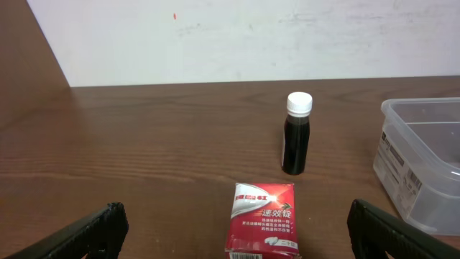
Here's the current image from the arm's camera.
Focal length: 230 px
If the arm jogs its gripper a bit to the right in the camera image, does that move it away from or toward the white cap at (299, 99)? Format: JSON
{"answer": "toward"}
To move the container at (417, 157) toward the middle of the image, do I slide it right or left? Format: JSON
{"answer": "left"}
